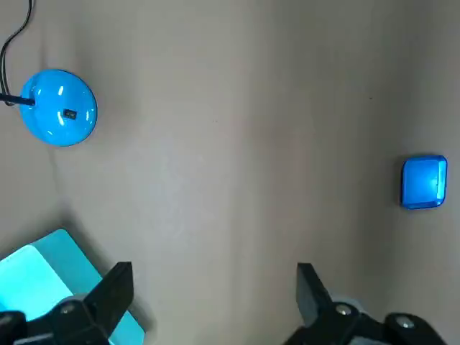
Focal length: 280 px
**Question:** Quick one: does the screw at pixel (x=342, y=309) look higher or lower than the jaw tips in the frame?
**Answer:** lower

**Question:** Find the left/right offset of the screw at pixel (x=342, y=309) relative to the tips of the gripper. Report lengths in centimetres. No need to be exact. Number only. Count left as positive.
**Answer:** -5

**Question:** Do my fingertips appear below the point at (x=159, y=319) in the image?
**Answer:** no

